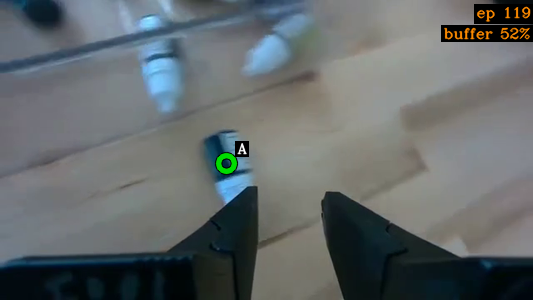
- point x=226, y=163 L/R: Left.
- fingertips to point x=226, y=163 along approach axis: 2.6 centimetres.
